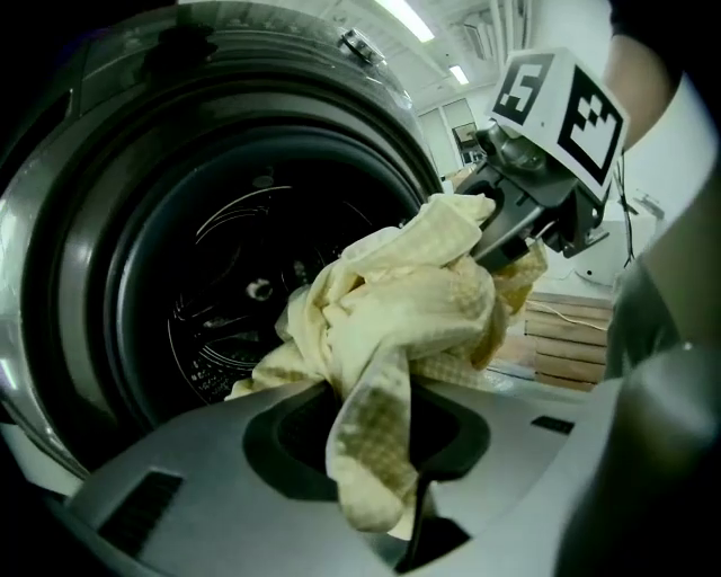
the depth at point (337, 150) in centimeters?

approx. 11.0 cm

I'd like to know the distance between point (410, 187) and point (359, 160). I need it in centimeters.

approx. 8.6 cm

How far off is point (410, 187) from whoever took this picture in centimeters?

approx. 18.6 cm

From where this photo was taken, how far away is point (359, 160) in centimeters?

approx. 12.7 cm

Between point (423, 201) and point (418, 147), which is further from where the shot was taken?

point (423, 201)

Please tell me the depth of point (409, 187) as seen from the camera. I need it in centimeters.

approx. 18.5 cm

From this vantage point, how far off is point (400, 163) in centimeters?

approx. 16.7 cm

